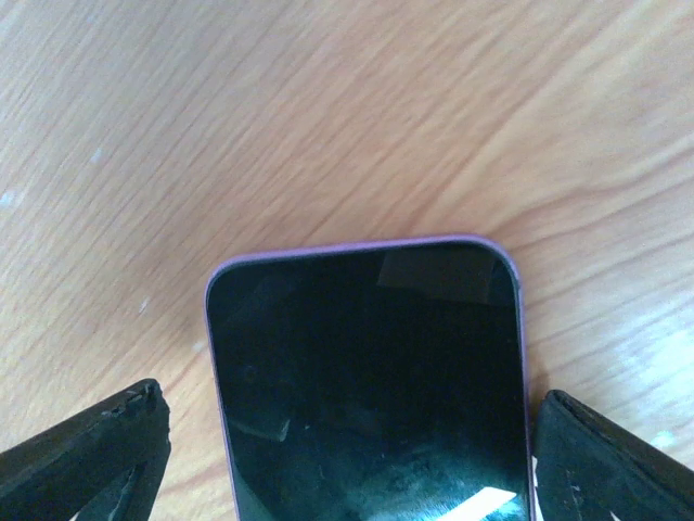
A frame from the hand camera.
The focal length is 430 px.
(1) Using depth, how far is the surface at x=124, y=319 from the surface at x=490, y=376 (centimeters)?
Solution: The 3D distance between the surface at x=124, y=319 and the surface at x=490, y=376 comes to 9.5cm.
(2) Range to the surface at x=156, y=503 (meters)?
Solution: The surface at x=156, y=503 appears at a camera distance of 0.122m.
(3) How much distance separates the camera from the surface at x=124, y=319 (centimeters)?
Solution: The range from the camera to the surface at x=124, y=319 is 11.4cm.
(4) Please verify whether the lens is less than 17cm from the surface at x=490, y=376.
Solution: yes
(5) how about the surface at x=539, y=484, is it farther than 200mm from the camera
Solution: no
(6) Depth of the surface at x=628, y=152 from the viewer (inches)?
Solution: Measured from the camera, the surface at x=628, y=152 is 3.3in away.
